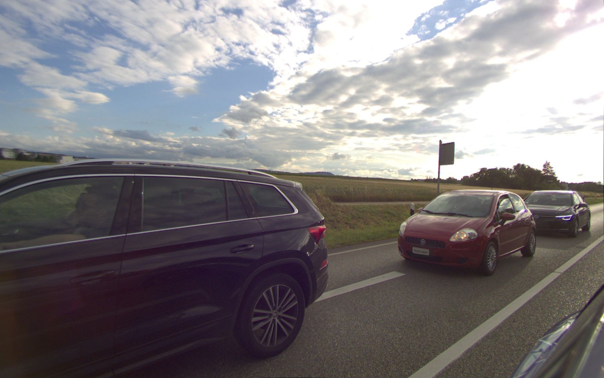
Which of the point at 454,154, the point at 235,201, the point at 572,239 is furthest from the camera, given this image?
the point at 454,154

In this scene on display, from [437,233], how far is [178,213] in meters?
4.57

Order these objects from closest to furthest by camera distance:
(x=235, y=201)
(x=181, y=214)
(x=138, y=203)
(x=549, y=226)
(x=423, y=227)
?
1. (x=138, y=203)
2. (x=181, y=214)
3. (x=235, y=201)
4. (x=423, y=227)
5. (x=549, y=226)

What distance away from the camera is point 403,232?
20.7ft

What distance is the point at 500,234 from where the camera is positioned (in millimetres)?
5610

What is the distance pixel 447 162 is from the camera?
48.6 feet

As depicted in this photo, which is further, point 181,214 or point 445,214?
point 445,214

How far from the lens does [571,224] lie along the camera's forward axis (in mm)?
9650

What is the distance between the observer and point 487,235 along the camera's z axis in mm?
5330

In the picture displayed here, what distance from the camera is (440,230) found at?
550 cm

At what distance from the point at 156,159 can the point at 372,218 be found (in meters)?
13.2

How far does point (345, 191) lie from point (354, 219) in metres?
7.64

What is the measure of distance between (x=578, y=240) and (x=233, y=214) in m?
10.8

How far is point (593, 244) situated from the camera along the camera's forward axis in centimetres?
829

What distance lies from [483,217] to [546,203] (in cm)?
706

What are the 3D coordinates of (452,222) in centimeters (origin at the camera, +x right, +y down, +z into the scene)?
(278, 65, 563)

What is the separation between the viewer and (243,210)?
2.76 m

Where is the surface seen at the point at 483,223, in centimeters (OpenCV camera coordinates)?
(323, 64, 545)

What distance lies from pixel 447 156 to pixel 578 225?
234 inches

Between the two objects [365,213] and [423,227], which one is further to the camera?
[365,213]

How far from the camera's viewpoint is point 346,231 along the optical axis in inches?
409

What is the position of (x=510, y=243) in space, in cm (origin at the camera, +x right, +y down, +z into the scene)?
(407, 106, 599)

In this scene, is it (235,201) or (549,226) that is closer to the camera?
(235,201)
